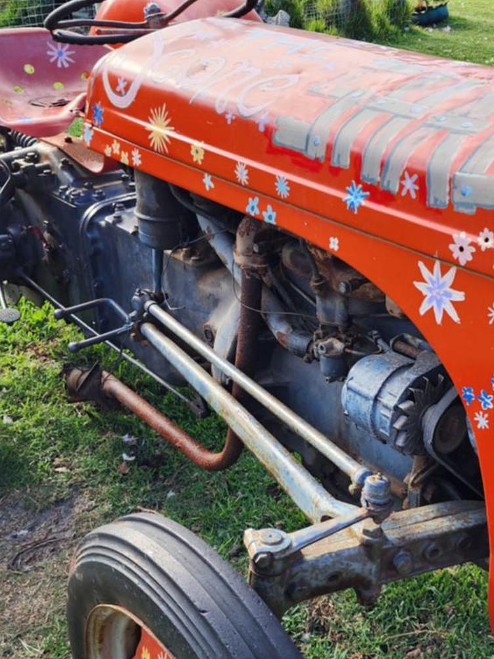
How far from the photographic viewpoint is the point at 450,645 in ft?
7.67

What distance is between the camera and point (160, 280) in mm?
2679

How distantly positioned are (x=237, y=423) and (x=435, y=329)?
672 mm

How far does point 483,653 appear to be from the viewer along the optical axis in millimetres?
2289

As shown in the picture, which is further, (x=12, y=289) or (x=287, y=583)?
(x=12, y=289)

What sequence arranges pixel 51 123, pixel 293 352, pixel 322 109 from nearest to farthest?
pixel 322 109 → pixel 293 352 → pixel 51 123

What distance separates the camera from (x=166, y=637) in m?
1.55

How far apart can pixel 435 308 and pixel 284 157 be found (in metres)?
0.47

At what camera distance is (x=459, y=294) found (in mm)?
1477

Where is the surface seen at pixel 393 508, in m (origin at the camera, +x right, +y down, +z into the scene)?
(0.27, 0.33, 1.69)

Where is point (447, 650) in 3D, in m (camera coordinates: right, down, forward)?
(0.52, 0.83, 2.33)

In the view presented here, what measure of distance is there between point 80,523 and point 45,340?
1.20m

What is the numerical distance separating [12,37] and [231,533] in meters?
2.18

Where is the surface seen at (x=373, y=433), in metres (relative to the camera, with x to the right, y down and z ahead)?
(0.25, 0.21, 1.83)

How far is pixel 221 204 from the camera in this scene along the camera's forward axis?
2.23m

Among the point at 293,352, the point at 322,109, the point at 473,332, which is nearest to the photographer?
the point at 473,332

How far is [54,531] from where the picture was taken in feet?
9.37

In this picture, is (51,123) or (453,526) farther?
(51,123)

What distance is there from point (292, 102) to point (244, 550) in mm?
1365

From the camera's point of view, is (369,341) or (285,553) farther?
(369,341)

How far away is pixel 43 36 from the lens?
149 inches

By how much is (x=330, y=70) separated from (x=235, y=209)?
1.26ft

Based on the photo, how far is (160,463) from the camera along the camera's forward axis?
10.1 feet
